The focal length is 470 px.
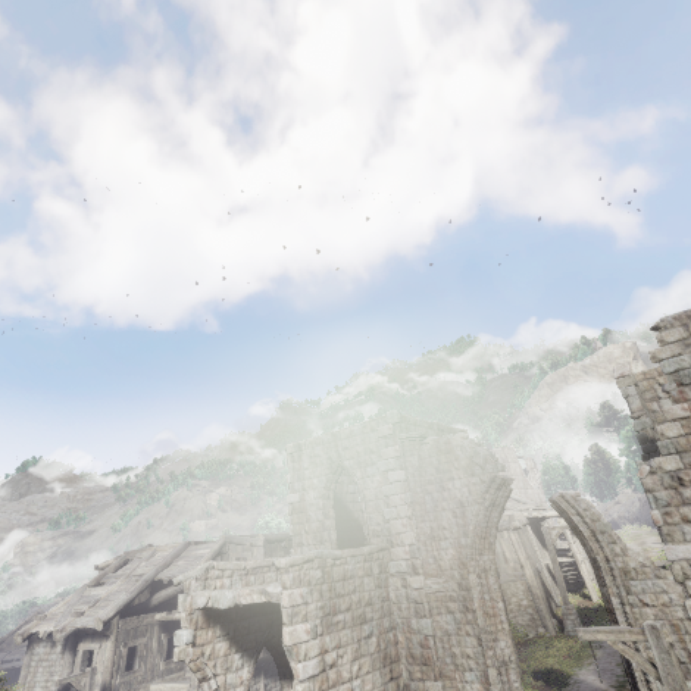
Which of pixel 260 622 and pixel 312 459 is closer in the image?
pixel 260 622

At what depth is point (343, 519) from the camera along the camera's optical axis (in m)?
22.3

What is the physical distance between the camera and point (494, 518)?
15.8 metres

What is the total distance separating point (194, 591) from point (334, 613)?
14.0ft

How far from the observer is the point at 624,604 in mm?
12839

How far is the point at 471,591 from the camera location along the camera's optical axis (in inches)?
608

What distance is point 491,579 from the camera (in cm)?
1534

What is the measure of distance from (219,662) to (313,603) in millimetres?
3541

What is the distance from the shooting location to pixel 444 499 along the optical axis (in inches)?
657

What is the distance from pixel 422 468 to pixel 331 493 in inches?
166

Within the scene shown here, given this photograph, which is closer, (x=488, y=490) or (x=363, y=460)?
(x=488, y=490)

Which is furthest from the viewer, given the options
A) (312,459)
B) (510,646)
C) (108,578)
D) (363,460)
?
(108,578)

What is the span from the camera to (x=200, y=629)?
14361mm

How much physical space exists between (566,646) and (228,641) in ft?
52.3

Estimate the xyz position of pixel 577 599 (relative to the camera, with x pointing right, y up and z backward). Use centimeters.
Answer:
(1378, -1512, -2937)

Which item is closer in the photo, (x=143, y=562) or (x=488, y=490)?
(x=488, y=490)

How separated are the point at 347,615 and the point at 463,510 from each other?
4.91m

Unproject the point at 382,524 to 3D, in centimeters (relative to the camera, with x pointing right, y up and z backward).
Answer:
(133, -646, -1749)

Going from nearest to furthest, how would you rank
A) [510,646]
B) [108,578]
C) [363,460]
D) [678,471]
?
[678,471]
[510,646]
[363,460]
[108,578]

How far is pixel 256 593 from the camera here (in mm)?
13932

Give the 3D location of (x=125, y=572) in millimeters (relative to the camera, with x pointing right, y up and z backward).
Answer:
(-11603, -11949, -25308)

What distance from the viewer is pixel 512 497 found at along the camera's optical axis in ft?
131

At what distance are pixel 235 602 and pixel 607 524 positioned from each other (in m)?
10.8
